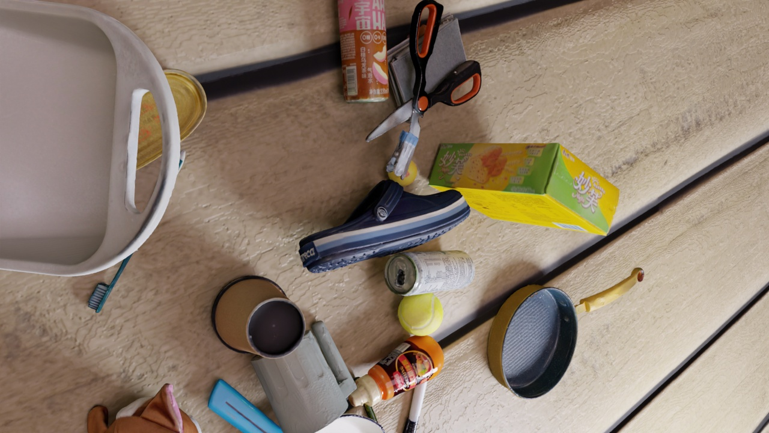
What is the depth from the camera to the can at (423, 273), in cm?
77.2
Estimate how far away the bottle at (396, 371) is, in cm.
77.2
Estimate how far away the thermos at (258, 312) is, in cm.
61.3
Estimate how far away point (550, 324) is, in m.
0.943
